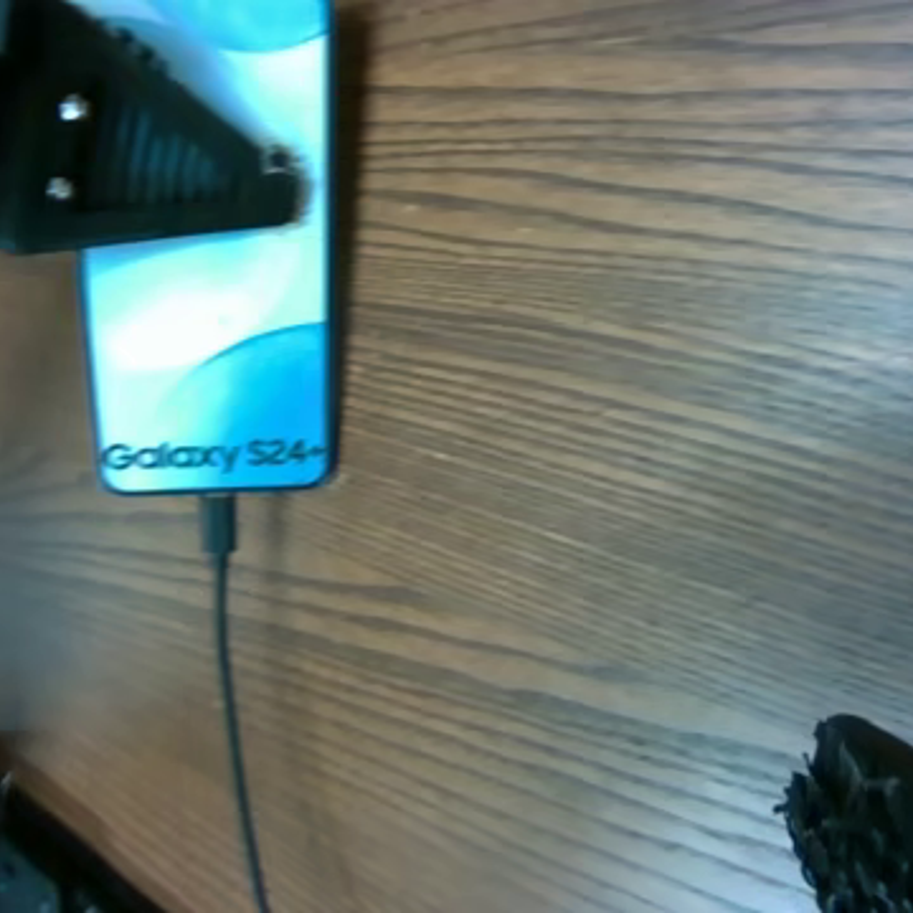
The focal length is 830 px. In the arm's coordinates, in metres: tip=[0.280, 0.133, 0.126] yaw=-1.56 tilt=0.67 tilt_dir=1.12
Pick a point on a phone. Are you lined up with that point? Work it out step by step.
Phone: pixel (209, 320)
Going straight down, the gripper lands at: (735, 526)
Offset right in the image ≈ -0.152 m
Offset up in the image ≈ 0.051 m
Image right, in the arm's axes = (cos(yaw), sin(yaw)) = (cos(-1.56), sin(-1.56)) = (0.011, -1.000)
Image up, in the arm's axes = (-sin(yaw), cos(yaw)) = (1.000, 0.011)
Move = offset right × image right + offset up × image up = -0.152 × (0.011, -1.000) + 0.051 × (1.000, 0.011) = (0.049, 0.153) m
Target = tip + move = (0.280, 0.133) + (0.049, 0.153) = (0.329, 0.286) m
Length of the move = √(0.049² + 0.153²) = 0.161 m
Lined up (within 0.02 m)? 0.161 ≥ 0.02, so no
